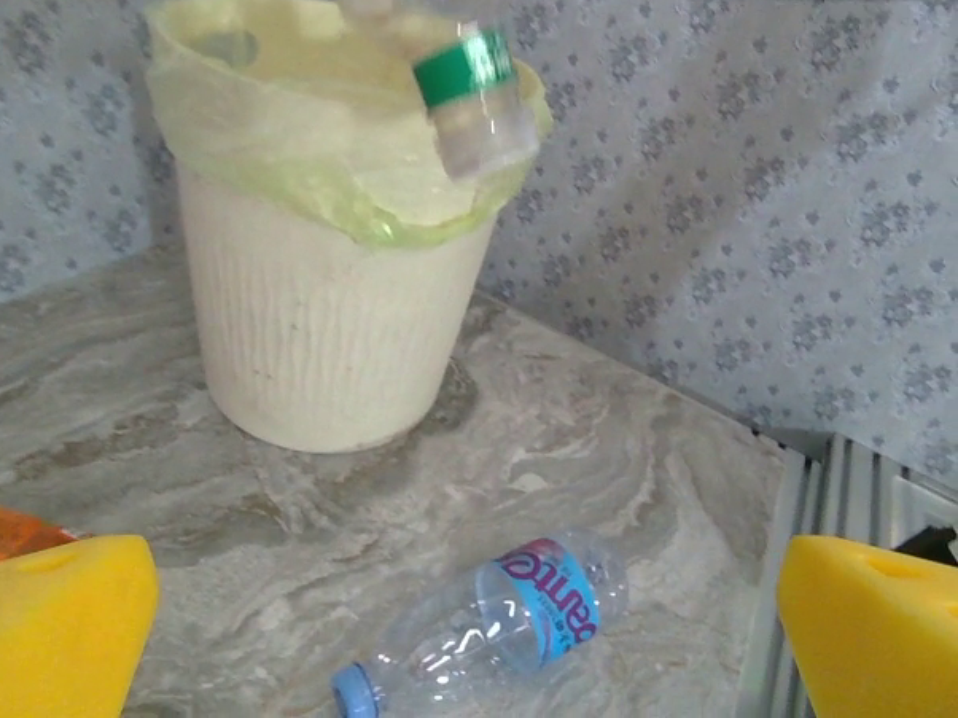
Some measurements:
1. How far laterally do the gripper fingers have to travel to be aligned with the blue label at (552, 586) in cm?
right 5.6 cm
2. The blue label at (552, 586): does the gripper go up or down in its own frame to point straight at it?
down
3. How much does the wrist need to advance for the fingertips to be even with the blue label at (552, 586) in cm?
21.5 cm
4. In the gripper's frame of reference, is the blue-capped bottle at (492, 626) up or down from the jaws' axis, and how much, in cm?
down 26.8 cm
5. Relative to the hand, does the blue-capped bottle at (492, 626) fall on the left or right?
right
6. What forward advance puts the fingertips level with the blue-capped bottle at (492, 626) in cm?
21.2 cm
